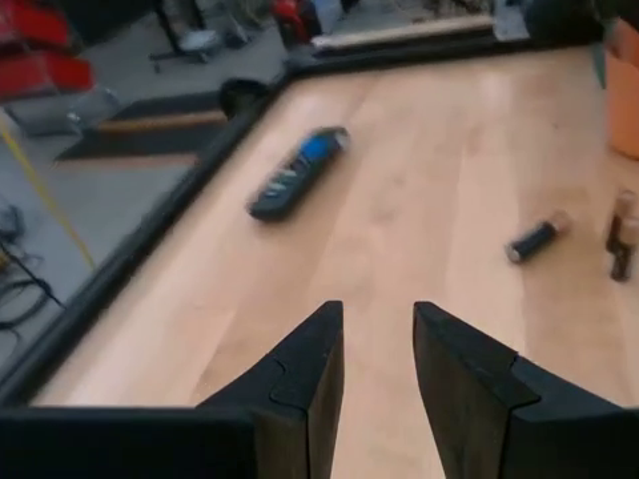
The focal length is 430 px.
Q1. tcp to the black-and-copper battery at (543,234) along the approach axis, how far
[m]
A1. 0.166 metres

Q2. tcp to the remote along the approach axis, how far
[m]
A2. 0.277 metres

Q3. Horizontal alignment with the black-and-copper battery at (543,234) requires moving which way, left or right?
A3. Right

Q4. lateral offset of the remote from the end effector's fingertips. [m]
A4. 0.059 metres left

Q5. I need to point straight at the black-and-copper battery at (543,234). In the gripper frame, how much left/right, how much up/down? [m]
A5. 0.116 metres right, then 0.034 metres down

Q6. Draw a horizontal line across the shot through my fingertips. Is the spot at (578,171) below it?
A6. No

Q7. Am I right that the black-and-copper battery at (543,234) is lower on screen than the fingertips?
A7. No

